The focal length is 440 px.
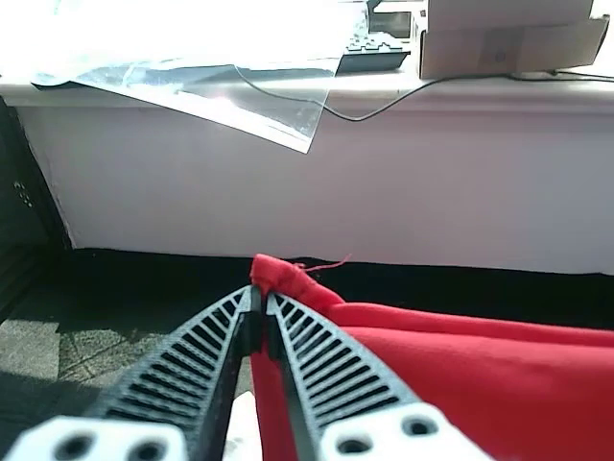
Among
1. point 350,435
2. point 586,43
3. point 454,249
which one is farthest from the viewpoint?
point 454,249

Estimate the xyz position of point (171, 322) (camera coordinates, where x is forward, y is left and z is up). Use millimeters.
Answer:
(612, 175, -138)

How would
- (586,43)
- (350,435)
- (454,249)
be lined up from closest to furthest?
1. (350,435)
2. (586,43)
3. (454,249)

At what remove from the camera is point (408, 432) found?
7.6 cm

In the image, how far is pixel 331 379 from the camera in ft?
0.298

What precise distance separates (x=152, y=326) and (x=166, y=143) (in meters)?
0.254

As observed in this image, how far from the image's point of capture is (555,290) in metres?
0.618

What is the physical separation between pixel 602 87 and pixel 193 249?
0.584 metres

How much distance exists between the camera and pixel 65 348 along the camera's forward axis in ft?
1.920

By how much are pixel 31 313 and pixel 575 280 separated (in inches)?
31.25

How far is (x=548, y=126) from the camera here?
502mm

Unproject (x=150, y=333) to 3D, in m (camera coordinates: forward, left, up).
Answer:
(0.597, 0.200, -0.150)

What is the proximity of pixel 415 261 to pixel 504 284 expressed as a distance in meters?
0.127

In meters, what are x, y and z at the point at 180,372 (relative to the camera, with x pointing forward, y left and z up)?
(0.092, 0.024, -0.031)

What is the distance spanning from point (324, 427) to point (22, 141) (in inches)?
28.47

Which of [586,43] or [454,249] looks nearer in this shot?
[586,43]

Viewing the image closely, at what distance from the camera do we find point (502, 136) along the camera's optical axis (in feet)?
1.707

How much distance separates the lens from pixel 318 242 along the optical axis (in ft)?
2.170

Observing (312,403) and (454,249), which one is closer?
(312,403)

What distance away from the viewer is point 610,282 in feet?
2.041

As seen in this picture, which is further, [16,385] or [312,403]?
[16,385]

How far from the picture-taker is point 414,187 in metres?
0.581

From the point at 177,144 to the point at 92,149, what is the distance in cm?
13.4
